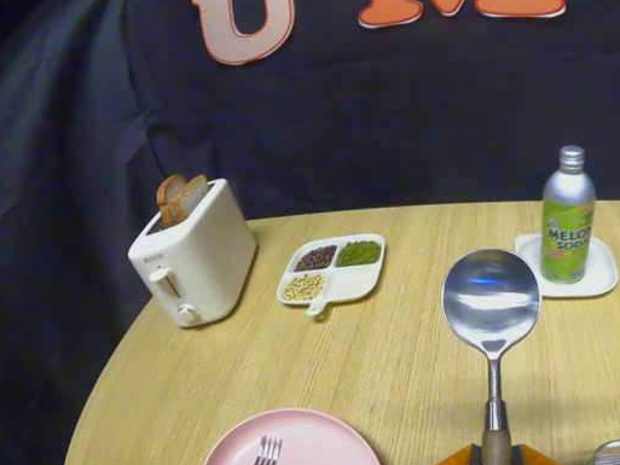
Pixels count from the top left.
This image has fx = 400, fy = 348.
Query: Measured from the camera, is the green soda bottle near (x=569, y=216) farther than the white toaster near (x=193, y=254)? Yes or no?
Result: No
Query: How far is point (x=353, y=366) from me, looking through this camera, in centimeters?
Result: 44.6 cm
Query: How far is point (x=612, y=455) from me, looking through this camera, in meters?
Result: 0.206 m
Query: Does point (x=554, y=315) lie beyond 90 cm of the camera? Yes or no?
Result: No
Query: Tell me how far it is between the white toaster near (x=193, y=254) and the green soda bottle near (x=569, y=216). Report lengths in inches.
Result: 19.7 in
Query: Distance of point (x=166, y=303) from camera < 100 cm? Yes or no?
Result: Yes
